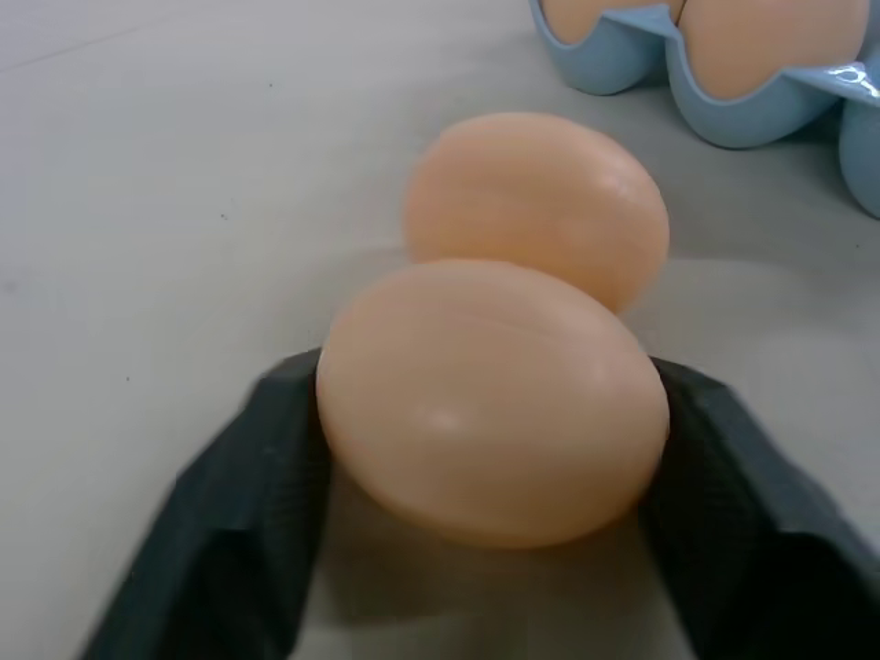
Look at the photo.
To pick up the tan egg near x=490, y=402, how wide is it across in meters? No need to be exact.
Around 0.05 m.
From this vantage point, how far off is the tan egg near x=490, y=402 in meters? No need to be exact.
Around 0.07 m.
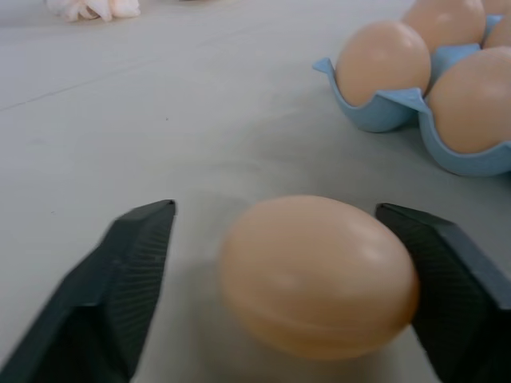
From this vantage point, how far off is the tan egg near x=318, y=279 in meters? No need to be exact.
Around 0.07 m.
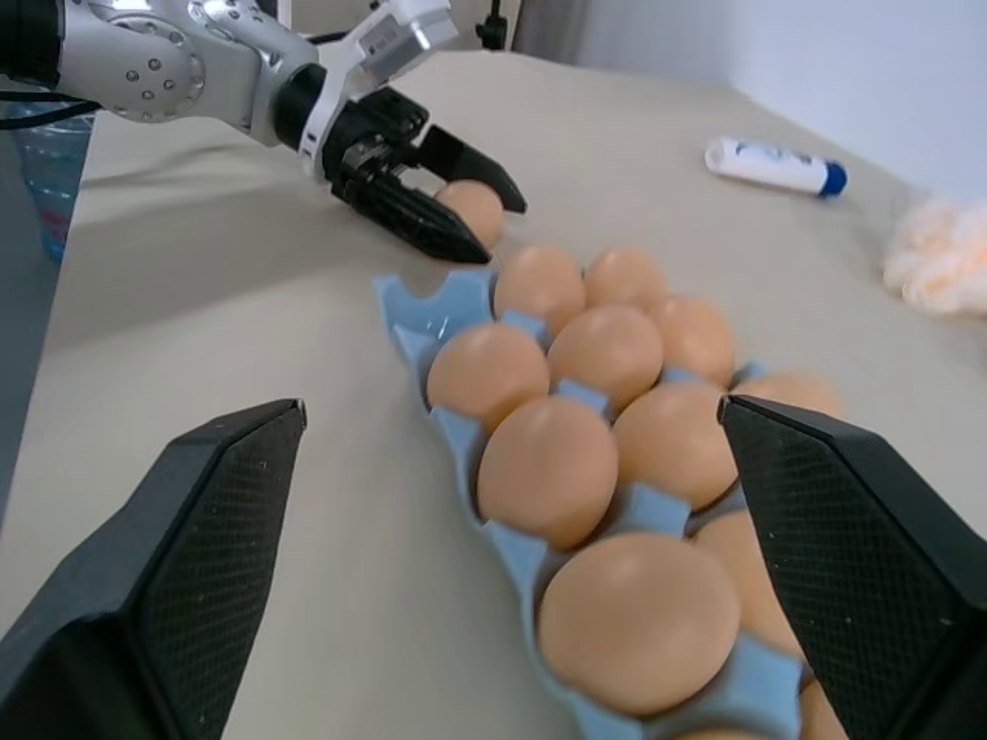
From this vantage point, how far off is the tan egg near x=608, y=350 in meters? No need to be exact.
Around 0.23 m.
